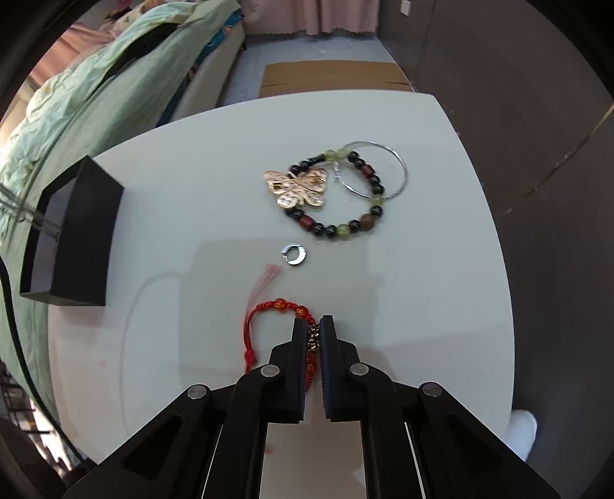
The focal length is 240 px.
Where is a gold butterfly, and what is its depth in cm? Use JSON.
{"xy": [307, 187], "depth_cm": 14.5}
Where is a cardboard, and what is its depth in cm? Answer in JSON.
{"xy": [282, 78], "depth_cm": 82.1}
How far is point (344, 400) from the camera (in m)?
0.065
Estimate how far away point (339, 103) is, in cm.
17.0
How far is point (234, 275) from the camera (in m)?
0.138
